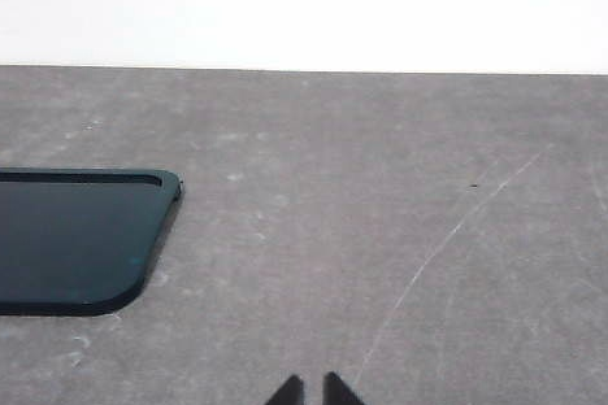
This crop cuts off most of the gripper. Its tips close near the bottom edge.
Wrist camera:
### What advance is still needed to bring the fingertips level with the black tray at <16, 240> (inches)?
Roughly 9.5 in.

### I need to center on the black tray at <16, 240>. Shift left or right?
For the black tray at <16, 240>, it's left.

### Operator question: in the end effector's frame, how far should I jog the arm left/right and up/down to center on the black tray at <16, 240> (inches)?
Move the gripper 7.2 in to the left and 2.1 in down.

